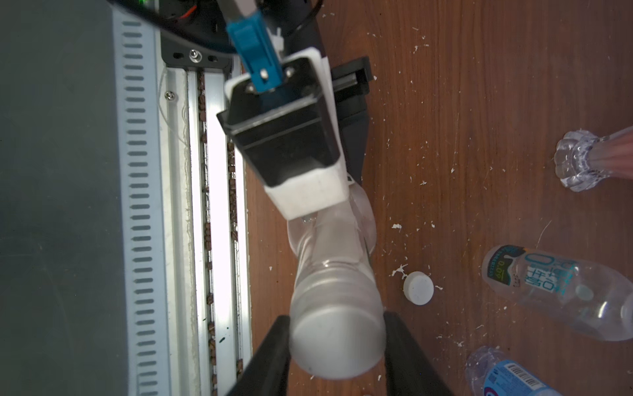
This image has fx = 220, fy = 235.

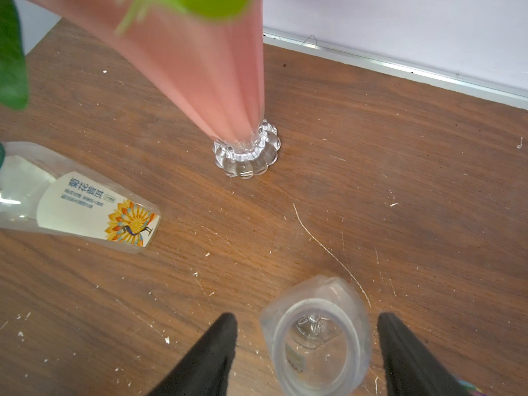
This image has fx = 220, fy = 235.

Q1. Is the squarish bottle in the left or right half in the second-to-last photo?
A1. right

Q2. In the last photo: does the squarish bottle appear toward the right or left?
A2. left

